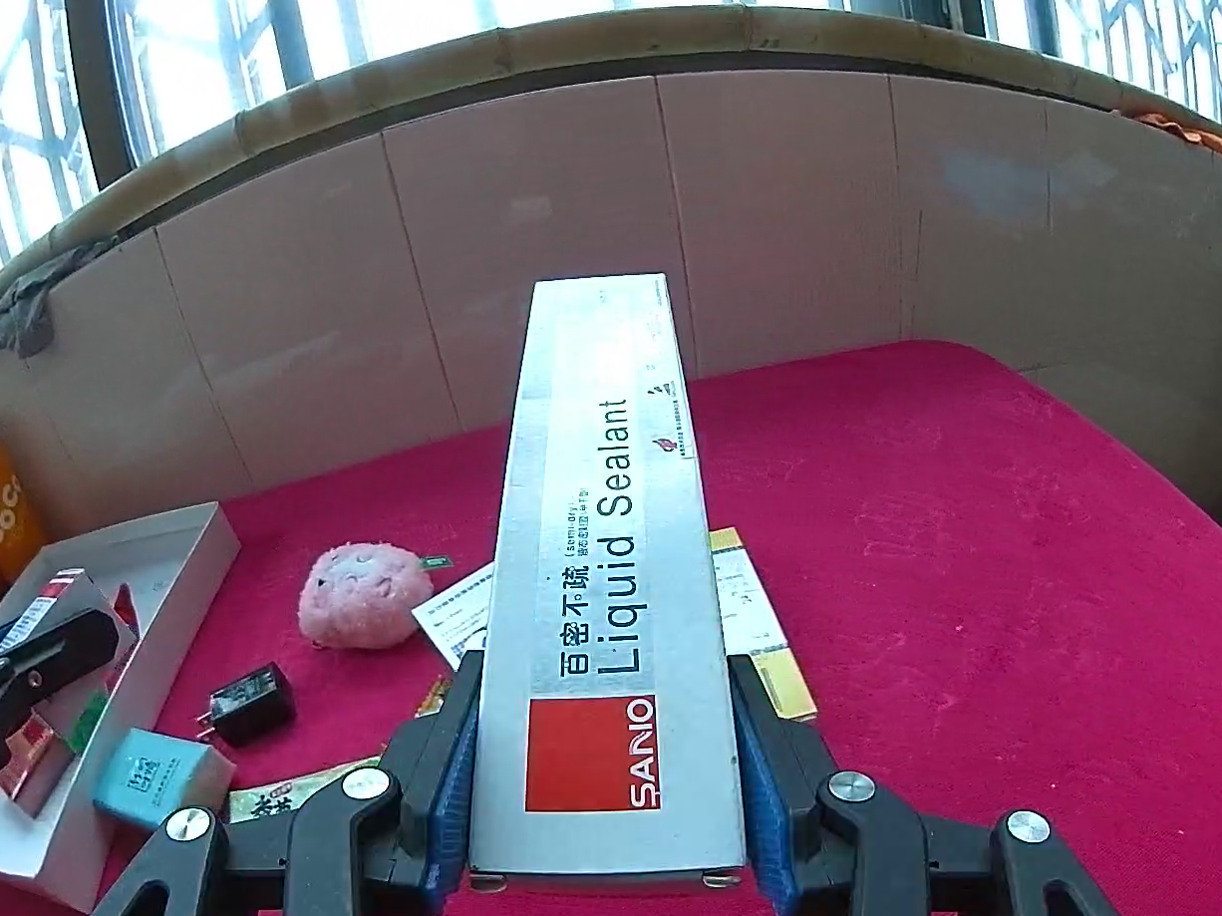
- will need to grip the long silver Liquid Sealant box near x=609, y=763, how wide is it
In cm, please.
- 4.0 centimetres
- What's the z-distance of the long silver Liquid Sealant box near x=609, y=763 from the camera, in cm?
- 8.7 centimetres
